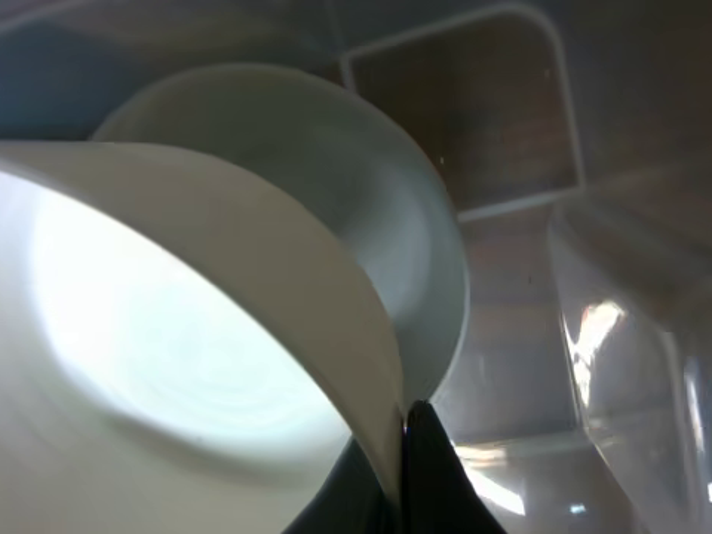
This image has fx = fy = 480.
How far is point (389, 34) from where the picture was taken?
Point (389, 34) sits about 17.2 cm away.

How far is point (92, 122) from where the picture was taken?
Point (92, 122) sits about 20.3 cm away.

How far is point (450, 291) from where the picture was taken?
Point (450, 291) sits about 19.1 cm away.

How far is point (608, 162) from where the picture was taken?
Point (608, 162) sits about 16.8 cm away.

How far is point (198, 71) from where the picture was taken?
Point (198, 71) sits about 18.9 cm away.

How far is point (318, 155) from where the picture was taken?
Point (318, 155) sits about 18.8 cm away.

